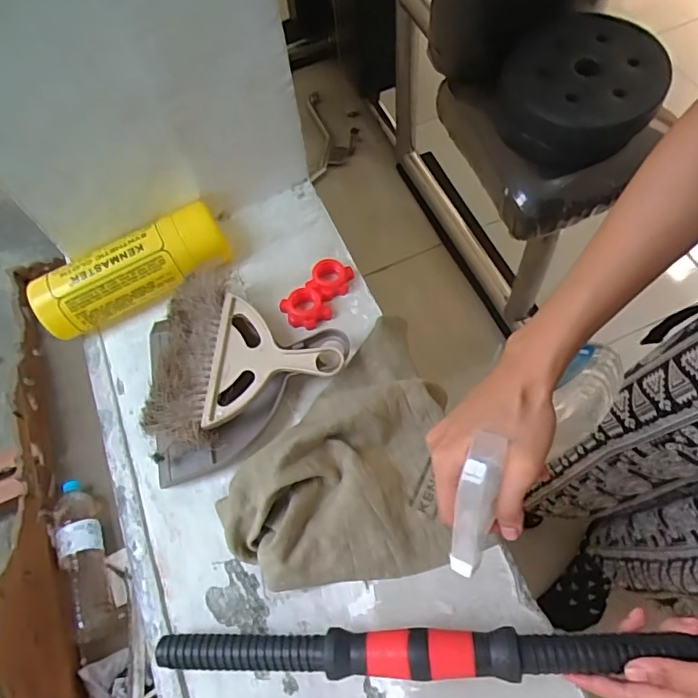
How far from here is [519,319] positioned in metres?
1.091

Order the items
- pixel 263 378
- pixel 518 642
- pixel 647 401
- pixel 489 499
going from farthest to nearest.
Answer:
pixel 647 401, pixel 263 378, pixel 518 642, pixel 489 499

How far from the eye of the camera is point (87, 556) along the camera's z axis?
1015 millimetres

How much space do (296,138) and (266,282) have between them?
6.02 inches

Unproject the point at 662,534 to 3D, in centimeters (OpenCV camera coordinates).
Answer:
(41.1, 24.4, 69.9)

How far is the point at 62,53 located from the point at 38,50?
0.016 m

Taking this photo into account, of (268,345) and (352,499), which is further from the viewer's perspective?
(268,345)

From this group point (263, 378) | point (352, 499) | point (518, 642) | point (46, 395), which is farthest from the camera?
point (46, 395)

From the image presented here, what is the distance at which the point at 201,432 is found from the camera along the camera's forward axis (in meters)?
0.467

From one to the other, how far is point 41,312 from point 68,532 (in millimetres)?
680

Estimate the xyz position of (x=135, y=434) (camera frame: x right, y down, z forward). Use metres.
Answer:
(-0.200, 0.080, 0.498)

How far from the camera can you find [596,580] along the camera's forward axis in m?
0.889

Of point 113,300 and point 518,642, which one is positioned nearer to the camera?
point 518,642

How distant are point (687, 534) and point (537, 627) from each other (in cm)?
35.6

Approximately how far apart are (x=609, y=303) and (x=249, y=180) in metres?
0.401

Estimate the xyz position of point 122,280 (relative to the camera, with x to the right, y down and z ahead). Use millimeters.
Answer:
(-219, -66, 516)

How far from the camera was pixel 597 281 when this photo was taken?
32.8 cm

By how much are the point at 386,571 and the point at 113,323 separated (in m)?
0.359

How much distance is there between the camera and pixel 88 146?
47.0 cm

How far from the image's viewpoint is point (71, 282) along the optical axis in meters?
0.510

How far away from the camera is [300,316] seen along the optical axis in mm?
520

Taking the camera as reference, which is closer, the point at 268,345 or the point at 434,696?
the point at 434,696

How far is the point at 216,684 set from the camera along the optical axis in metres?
0.405
